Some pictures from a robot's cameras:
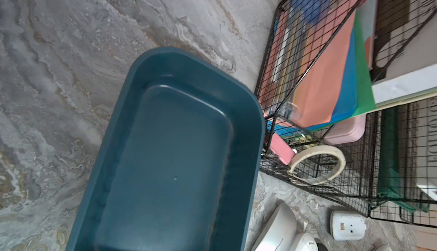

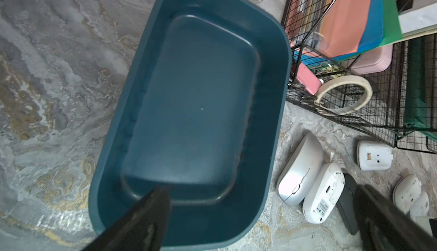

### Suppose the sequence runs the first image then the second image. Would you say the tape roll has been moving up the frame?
yes

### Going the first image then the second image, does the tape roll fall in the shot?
no

